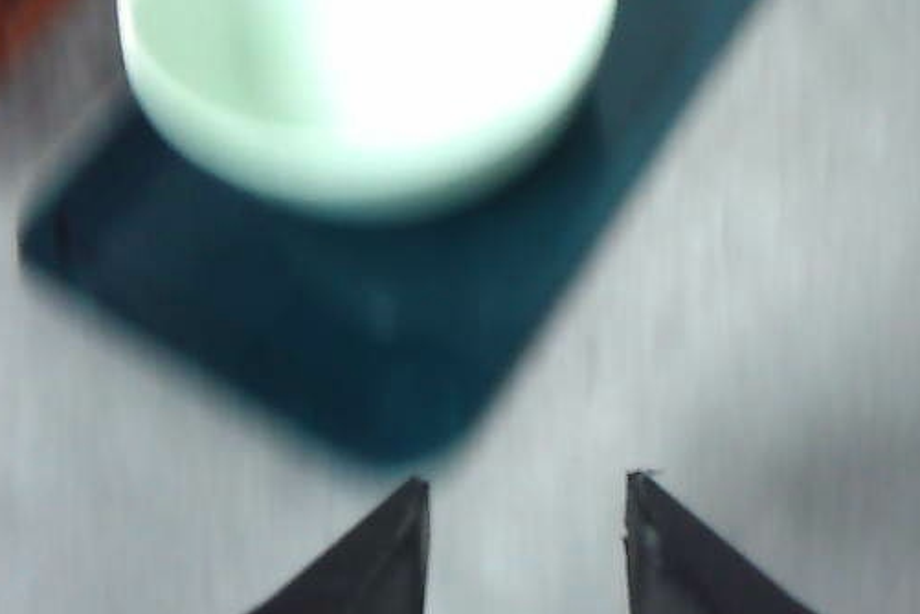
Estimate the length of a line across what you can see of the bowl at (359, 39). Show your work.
Physical size: about 12.7 cm
Opposite edges: (122, 42), (605, 42)
Size in the image = 605 - 122 = 483 px
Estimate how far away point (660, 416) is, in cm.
23.4
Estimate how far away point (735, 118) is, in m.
0.27
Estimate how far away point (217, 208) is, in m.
0.27
